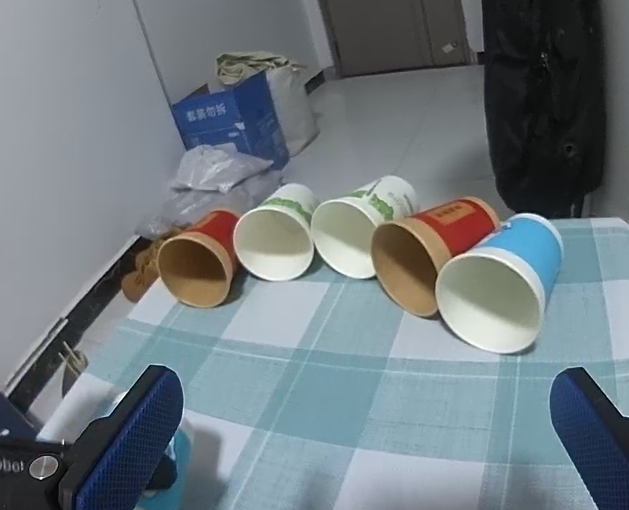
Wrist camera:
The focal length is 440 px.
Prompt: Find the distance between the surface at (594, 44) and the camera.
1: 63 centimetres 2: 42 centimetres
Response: 2: 42 centimetres

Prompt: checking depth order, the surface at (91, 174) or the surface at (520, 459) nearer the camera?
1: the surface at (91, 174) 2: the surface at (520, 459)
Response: 2: the surface at (520, 459)

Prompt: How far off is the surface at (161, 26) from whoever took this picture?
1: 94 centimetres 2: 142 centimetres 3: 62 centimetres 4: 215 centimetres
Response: 2: 142 centimetres

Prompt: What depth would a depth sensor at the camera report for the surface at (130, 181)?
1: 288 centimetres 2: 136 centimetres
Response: 2: 136 centimetres

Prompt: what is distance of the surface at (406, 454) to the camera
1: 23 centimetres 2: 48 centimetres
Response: 1: 23 centimetres

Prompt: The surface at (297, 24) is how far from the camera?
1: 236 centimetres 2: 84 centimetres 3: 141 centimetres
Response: 1: 236 centimetres

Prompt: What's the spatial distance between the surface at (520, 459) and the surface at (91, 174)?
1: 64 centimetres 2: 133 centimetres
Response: 2: 133 centimetres

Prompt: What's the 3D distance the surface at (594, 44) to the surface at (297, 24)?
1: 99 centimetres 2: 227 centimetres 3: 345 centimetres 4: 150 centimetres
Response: 2: 227 centimetres

